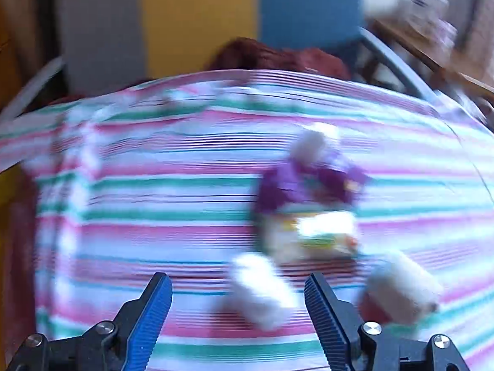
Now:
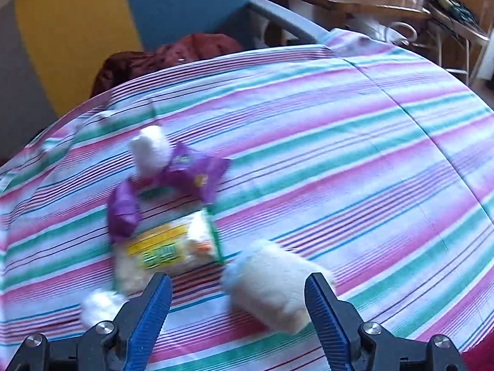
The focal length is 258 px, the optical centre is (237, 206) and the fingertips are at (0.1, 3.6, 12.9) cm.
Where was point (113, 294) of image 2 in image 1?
[268, 261]
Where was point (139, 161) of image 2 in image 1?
[306, 150]
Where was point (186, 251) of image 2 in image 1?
[339, 241]
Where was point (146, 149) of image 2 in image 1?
[320, 143]
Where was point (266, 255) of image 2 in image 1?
[407, 261]
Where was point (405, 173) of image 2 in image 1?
[478, 233]
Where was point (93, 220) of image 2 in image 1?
[230, 184]
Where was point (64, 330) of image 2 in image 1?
[175, 286]
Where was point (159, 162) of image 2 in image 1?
[325, 157]
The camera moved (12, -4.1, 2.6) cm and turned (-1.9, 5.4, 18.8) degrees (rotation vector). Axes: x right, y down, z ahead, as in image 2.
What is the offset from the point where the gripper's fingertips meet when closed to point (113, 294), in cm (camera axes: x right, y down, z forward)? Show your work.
Match in image 1: (268, 261)
Lens distortion: too large to triangulate
Depth ≈ 18.6 cm
Right of the camera ≈ -10.2 cm
Down from the camera ≈ 7.3 cm
From the fingertips = (right, down, depth) - fingertips = (-10.2, 7.3, 18.6) - (0.1, 3.6, 12.9) = (-10.3, 3.7, 5.7) cm
Between the fingers? no
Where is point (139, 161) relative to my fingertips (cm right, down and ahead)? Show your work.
Match in image 1: (306, 150)
Lens distortion: small
Without the rotation = (306, 150) rotated by (1.9, -5.4, -18.8) degrees = (259, 127)
Shift in x = 259 - 139 = 120 px
Pixels from centre = 259 - 237 = 22 px
Depth = (focal length × move right - pixels from centre × move ahead) / shift = (258 × 12 - 22 × 2.6) / 120 = (3096 - 57.2) / 120 = 3038.8 / 120 = 25.3 cm
Right of the camera ≈ -10.2 cm
Down from the camera ≈ -4.6 cm
From the fingertips = (right, down, depth) - fingertips = (-10.2, -4.6, 25.3) - (0.1, 3.6, 12.9) = (-10.3, -8.2, 12.4) cm
Between the fingers? no
